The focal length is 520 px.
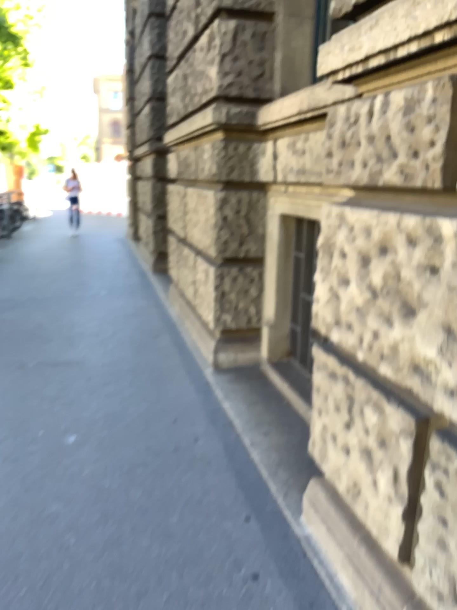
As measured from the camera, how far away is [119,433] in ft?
9.25

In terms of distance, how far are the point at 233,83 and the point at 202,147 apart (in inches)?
25.3

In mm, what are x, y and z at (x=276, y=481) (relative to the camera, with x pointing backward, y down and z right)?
(-2342, 804, 211)

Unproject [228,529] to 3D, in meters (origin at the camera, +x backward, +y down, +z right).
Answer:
(-2.06, 0.89, 0.00)

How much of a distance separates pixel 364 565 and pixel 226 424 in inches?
55.2

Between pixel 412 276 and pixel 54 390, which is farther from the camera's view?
pixel 54 390

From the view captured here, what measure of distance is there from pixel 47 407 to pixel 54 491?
919 mm

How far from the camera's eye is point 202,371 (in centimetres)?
371

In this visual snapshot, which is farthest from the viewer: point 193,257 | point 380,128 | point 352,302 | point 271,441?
point 193,257

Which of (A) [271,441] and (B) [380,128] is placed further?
(A) [271,441]

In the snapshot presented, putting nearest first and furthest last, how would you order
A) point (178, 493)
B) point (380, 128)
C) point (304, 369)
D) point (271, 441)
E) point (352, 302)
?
point (380, 128), point (352, 302), point (178, 493), point (271, 441), point (304, 369)

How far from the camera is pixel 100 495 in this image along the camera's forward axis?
227 centimetres

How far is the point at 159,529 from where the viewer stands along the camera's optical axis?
2061 millimetres

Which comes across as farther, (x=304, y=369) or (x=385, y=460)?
(x=304, y=369)

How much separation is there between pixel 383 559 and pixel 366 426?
0.39 m

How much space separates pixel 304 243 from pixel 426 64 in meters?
2.03

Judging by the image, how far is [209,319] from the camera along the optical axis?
3736 mm

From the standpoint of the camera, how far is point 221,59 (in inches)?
127

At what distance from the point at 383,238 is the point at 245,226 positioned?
214 centimetres

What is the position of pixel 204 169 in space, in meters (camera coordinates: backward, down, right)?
(-3.81, -0.98, -0.18)

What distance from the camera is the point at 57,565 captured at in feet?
6.16

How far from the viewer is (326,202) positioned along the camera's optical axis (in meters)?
2.51

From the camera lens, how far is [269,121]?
3.03m
